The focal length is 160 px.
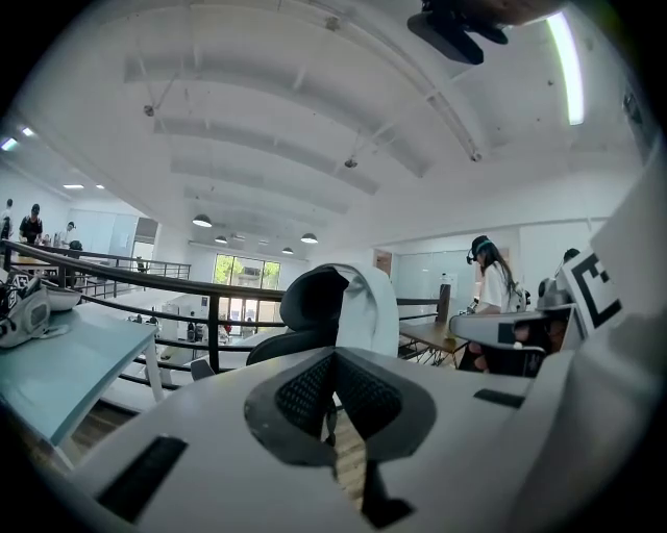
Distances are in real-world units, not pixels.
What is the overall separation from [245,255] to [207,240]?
192.1 centimetres

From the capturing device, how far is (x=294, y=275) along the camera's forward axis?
7.469 m

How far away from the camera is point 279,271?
23.181 feet

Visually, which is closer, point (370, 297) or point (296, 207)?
point (370, 297)

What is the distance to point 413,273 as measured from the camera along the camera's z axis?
4897mm

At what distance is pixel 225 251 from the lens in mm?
6344

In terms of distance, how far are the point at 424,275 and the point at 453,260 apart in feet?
3.280

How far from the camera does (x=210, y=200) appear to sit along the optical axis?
14.304ft

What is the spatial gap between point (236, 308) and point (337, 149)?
7.330 meters

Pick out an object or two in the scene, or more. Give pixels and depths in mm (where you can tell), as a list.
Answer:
- chair [309,303]: 384 mm
- black railing [155,284]
- clothing [370,312]: 314 mm

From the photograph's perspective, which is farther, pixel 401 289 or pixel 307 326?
pixel 401 289

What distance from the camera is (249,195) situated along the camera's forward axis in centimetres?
450.9

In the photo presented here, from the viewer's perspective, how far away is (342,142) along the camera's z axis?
269.3cm

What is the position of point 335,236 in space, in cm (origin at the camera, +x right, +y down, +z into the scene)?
(8.4, -117.0, 587.2)

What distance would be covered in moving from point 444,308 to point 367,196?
3.696 m

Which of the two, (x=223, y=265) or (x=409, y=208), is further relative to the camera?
(x=223, y=265)

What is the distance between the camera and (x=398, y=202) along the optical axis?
11.500 feet

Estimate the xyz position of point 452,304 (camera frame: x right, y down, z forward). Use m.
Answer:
(3.300, 1.015, 3.675)
